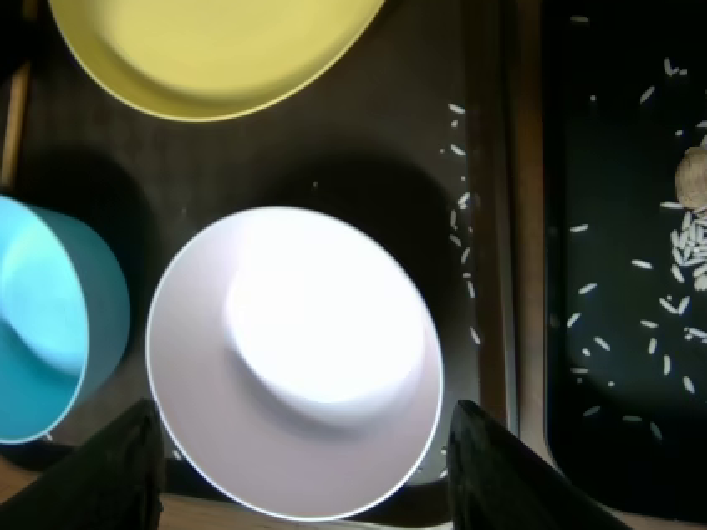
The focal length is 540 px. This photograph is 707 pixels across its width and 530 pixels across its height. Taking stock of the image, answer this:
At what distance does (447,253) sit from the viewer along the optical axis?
22.9 centimetres

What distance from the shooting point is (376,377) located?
237 mm

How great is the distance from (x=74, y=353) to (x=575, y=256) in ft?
0.829

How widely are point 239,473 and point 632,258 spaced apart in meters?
0.175

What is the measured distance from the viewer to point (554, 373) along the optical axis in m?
0.223

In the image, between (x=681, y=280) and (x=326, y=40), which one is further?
(x=326, y=40)

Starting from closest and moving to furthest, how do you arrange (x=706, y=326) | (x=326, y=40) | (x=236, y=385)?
(x=706, y=326), (x=326, y=40), (x=236, y=385)

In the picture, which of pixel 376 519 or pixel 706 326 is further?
pixel 376 519

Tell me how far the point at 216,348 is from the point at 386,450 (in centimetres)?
9.0

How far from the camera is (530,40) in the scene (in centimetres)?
21.2

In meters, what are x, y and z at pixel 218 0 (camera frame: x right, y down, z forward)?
(-0.063, -0.123, 0.242)

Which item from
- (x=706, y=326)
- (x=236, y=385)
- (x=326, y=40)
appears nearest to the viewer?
(x=706, y=326)

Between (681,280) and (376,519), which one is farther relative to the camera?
(376,519)

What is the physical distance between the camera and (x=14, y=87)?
10.94 inches

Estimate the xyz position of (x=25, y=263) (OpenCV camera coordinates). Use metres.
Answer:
(-0.182, -0.001, 0.284)

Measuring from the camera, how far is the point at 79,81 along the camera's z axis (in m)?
0.268

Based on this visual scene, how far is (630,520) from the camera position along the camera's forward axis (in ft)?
0.733

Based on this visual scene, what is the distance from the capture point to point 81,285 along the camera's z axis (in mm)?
231

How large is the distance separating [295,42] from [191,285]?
116 millimetres

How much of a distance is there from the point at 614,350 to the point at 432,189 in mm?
92

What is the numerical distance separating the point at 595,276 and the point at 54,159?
269mm

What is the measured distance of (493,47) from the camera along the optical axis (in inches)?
8.46

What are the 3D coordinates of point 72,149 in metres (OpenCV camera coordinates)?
(-0.150, -0.062, 0.274)
